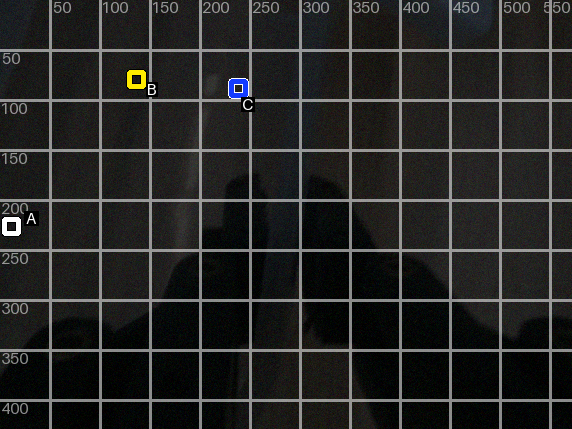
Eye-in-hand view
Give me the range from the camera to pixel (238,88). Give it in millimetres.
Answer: 192mm
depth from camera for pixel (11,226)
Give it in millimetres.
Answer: 188mm
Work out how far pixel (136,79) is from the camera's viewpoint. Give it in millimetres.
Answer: 200mm
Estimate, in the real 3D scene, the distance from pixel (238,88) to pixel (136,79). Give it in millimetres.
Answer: 57mm
